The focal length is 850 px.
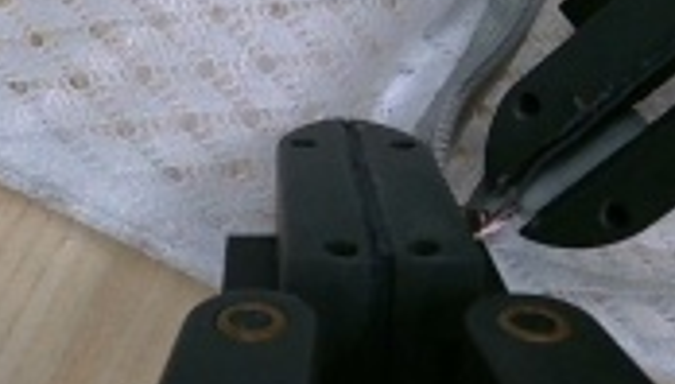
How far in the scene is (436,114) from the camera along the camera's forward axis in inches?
4.53

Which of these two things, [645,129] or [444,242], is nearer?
[444,242]

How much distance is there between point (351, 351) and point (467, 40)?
6.5cm

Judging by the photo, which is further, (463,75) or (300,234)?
(463,75)

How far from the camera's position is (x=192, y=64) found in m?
0.107

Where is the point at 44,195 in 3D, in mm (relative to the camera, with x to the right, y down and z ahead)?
(-36, 0, 101)

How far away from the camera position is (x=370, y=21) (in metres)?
0.113

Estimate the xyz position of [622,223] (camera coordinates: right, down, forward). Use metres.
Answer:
(0.032, 0.004, 0.098)

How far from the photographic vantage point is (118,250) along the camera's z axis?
0.348ft

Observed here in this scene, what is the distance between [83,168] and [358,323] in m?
0.052

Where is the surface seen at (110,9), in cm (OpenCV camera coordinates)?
(-2.9, -2.3, 10.5)

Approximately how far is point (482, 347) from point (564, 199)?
0.046 m

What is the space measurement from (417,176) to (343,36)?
3.7cm

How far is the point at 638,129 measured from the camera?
97mm

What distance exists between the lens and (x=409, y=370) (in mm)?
66

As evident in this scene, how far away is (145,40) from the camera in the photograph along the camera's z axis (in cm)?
10.5

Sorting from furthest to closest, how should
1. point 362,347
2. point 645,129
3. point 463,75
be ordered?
point 463,75 > point 645,129 > point 362,347

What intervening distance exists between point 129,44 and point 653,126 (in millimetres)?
63

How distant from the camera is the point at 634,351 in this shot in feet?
0.393

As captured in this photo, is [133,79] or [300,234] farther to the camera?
[133,79]

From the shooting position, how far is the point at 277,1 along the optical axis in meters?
0.110

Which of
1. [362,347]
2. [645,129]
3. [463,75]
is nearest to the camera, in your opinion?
[362,347]
